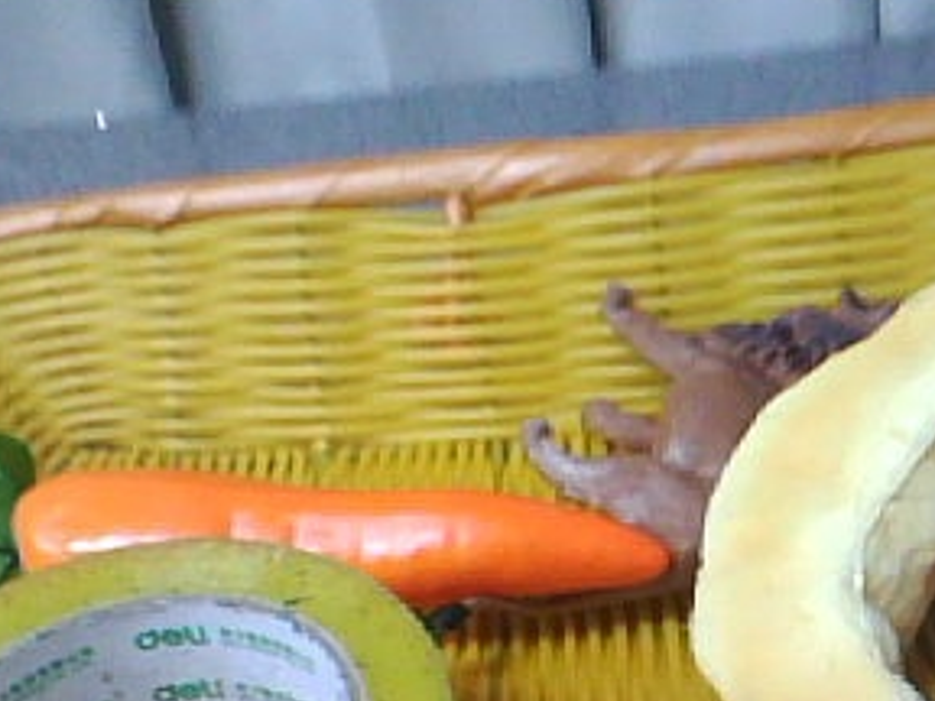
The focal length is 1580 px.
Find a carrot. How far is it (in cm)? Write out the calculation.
Position in the image: (436, 543)
Opposite edges: (14, 517), (671, 563)
Apparent size = sqrt((671 - 14)^2 + (563 - 517)^2) = 659 px
Actual size: about 14.6 cm
Distance from the camera = focal length * actual size / apparent size = 1580 * 14.6 / 659 = 35.0 cm
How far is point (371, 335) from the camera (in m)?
0.413
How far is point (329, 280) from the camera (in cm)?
41.0
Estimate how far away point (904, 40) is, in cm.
59.0
